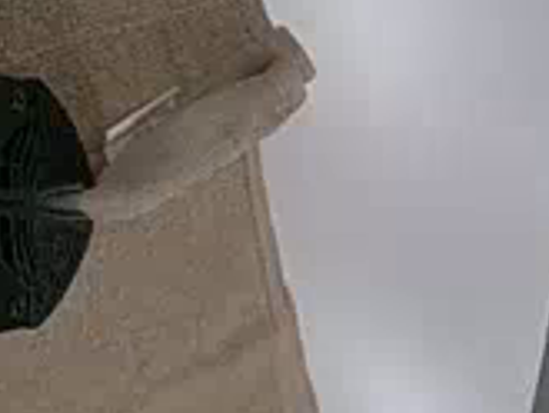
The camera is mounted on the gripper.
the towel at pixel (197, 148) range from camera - 273 mm
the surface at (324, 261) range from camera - 402 mm
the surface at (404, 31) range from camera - 349 mm
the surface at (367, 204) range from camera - 398 mm
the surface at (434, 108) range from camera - 390 mm
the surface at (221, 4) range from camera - 284 mm
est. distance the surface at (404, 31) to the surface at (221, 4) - 106 mm
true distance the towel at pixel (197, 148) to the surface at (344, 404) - 281 mm
